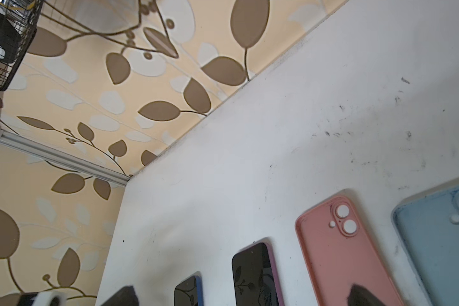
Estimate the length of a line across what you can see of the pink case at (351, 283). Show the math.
True size ≈ 7.2 cm
Edges: (318, 300), (384, 267)
Size in the image = √((384 - 318)² + (300 - 267)²) = 74 px
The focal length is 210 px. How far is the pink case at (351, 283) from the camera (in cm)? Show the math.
Depth = focal length × true size / size in the image = 210 × 7.2 / 74 = 20.4 cm
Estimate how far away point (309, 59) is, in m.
0.37
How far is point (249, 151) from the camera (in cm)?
39.9
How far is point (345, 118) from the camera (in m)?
0.28
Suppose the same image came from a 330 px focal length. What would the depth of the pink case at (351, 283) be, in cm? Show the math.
Depth = focal length × true size / size in the image = 330 × 7.2 / 74 = 32.1 cm
